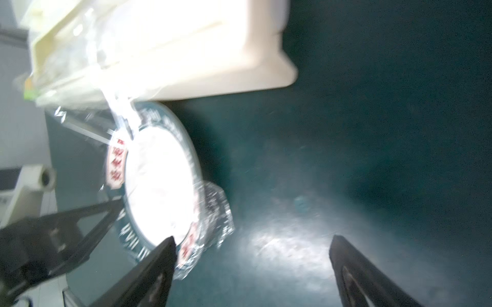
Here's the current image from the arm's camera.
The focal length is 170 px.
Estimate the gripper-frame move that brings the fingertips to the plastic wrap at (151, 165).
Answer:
13.2 cm left, then 2.9 cm down, then 13.4 cm forward.
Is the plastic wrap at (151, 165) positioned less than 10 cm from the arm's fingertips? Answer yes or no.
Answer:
No.
